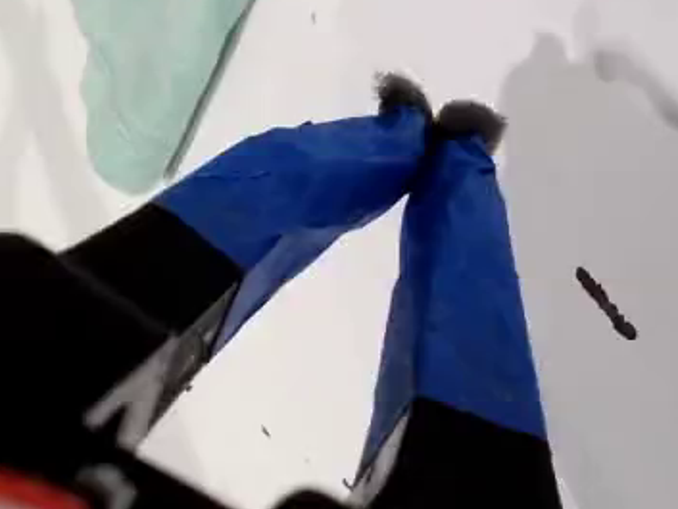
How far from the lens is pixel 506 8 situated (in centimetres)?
19.8

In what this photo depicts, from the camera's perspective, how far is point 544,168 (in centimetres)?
19.5

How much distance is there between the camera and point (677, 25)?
16.7cm

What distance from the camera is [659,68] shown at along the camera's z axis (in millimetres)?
170

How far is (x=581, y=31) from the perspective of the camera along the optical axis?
0.18 metres
